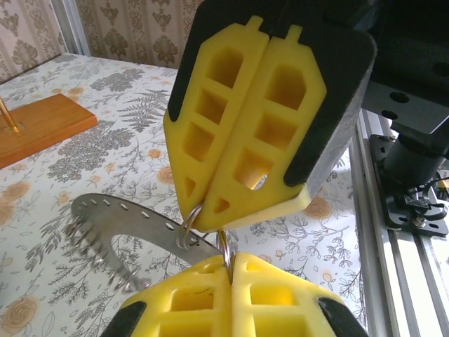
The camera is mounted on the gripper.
Question: Along the line the hand is pointing, how far ahead of the fingertips does the aluminium rail at (396,232) lie in centimetres?
Answer: To be level with the aluminium rail at (396,232), the gripper must still advance 19.9 centimetres.

Question: what sideways move puts the gripper in line with the aluminium rail at (396,232) in centimetres?
Answer: The side-to-side move that centers the gripper on the aluminium rail at (396,232) is 20.8 centimetres to the right.

